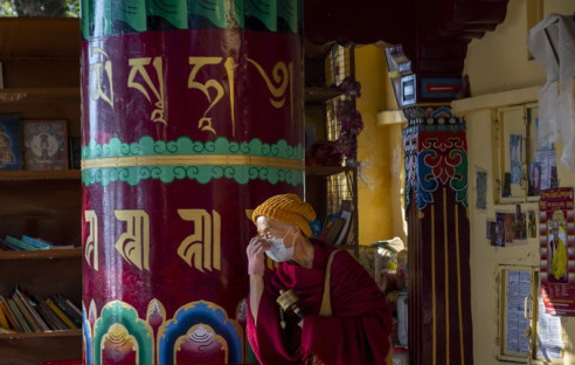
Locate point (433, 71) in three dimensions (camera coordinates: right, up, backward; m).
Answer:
(0.87, 0.66, -9.07)

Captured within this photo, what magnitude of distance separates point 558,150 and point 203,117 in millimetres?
2868

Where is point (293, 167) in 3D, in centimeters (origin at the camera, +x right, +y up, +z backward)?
(3, 6, -610)

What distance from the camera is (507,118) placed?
8.71 metres

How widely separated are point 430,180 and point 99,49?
353 cm

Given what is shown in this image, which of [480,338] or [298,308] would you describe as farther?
[480,338]

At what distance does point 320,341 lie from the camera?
5833 mm

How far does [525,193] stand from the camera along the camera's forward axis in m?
8.51

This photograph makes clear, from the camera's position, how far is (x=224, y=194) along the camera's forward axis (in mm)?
5860

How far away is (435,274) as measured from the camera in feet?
29.7

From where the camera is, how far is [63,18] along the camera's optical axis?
9.16 meters

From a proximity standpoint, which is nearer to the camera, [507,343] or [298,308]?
[298,308]

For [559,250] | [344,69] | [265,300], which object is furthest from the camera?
[344,69]

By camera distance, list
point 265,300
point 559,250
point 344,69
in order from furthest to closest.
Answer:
point 344,69 > point 559,250 > point 265,300

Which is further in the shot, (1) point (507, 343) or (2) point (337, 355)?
(1) point (507, 343)

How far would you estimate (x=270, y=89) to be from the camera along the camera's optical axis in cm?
597

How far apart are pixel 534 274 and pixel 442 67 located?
1.43m

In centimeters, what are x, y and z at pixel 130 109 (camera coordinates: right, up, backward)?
(-61, 28, -585)

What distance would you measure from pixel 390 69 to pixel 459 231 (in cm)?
112

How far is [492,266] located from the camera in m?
8.89

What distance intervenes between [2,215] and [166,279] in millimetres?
3623

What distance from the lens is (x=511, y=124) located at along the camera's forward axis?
867cm

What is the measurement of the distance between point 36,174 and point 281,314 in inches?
132
